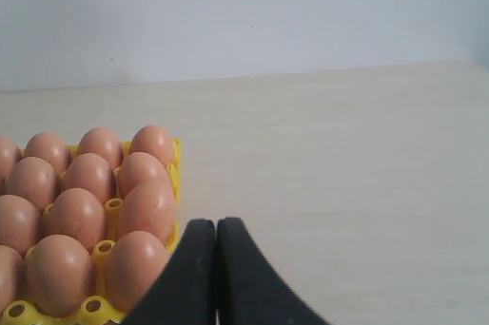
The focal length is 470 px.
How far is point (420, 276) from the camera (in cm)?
35.9
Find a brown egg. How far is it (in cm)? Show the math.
Location: (59, 265)
Opposite edges: (33, 249), (83, 299)
Size in pixels = √((83 − 33)² + (299 − 249)²) = 71 px
Actual size ≈ 4.6 cm
Distance = focal length × actual size ÷ size in pixels = 470 × 4.6 ÷ 71 = 30.5 cm
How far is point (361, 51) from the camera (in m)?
0.694
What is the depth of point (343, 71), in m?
0.704
